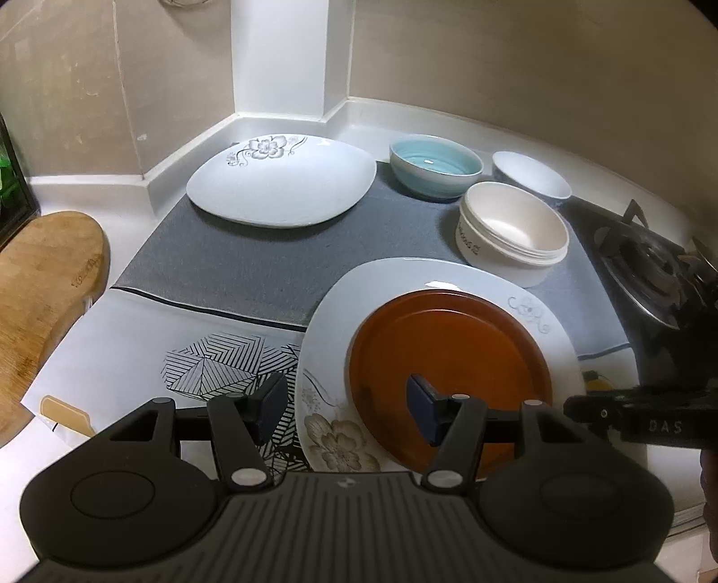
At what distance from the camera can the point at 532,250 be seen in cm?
26.9

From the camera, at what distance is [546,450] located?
0.212 ft

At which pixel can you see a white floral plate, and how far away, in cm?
[332, 314], 23.5 cm

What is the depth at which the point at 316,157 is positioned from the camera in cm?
42.0

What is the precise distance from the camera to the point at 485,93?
0.468m

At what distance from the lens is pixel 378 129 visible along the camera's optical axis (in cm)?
55.1

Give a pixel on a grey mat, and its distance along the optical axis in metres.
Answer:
[238, 265], 0.300 metres

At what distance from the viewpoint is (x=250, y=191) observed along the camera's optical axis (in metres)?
0.373

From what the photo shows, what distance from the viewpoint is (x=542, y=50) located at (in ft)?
1.221

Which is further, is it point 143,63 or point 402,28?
point 402,28

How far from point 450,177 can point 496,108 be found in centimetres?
29.0

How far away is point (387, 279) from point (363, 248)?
72 mm

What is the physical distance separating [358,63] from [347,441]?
1.917 feet

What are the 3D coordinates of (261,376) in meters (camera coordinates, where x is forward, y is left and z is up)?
(0.224, 0.061, -0.047)

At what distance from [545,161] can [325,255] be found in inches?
19.33

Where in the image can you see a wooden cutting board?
[41,292]

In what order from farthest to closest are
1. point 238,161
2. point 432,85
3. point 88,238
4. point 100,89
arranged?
point 432,85, point 238,161, point 88,238, point 100,89

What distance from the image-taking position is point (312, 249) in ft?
1.054

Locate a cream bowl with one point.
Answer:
(512, 238)

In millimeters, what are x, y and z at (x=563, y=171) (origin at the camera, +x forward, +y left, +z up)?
(510, -410, 261)

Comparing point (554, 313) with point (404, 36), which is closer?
point (554, 313)

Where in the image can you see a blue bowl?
(433, 166)

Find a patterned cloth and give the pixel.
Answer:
(135,350)
